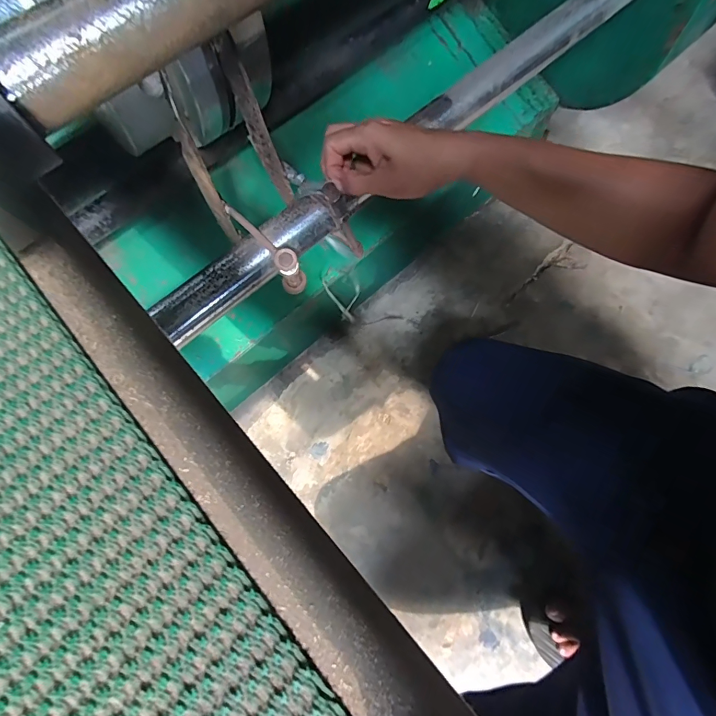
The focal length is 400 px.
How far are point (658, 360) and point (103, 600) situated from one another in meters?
1.039

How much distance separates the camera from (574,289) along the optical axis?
916 millimetres

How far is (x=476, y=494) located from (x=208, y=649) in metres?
0.764

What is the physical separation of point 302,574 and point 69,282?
9.62 inches

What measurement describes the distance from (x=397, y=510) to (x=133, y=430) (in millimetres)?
732

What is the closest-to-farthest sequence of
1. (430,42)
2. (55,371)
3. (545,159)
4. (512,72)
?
(55,371)
(545,159)
(512,72)
(430,42)

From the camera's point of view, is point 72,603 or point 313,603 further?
point 313,603

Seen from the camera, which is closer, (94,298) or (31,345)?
(31,345)

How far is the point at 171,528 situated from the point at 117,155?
0.611m

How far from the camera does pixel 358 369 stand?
0.878m

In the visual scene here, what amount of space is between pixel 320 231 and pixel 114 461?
0.389m

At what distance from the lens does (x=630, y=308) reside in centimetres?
89.8

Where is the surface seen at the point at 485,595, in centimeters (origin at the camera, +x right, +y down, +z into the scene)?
(22.4, 41.9, 71.3)

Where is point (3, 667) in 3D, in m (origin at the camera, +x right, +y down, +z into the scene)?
(-0.074, 0.065, 0.084)

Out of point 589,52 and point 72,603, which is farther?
point 589,52

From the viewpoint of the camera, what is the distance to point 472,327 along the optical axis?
0.889m

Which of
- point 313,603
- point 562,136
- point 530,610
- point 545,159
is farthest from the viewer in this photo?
point 562,136

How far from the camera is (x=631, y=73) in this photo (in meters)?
0.744

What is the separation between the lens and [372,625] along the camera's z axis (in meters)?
0.206

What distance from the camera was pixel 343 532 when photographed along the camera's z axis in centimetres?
75.0

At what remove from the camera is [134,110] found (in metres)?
0.433

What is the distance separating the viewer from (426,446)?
81.0 centimetres

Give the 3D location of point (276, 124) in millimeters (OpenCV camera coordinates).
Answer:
(-140, -401, 692)
